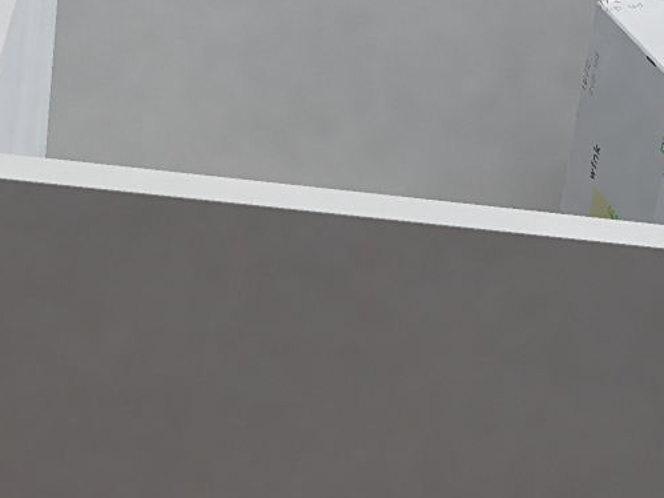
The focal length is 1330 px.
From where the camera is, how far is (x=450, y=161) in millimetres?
565

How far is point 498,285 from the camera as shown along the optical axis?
0.825 ft

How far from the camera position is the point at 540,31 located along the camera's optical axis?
0.540 meters

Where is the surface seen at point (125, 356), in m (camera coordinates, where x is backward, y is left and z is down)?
(-0.250, 0.039, 0.020)

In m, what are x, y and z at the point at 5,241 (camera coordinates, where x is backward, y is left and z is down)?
(-0.236, 0.058, -0.001)

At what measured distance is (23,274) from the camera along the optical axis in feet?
0.786

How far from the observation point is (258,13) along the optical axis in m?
0.524

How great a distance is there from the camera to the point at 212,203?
0.775 feet

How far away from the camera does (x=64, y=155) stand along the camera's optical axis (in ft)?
1.787

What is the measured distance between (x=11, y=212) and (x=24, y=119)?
155mm

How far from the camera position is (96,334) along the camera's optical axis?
24.7 centimetres

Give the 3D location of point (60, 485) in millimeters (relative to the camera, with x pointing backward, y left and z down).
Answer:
(-264, 54, 47)

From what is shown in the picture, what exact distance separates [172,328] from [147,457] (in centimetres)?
3.1

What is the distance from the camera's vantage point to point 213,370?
254mm
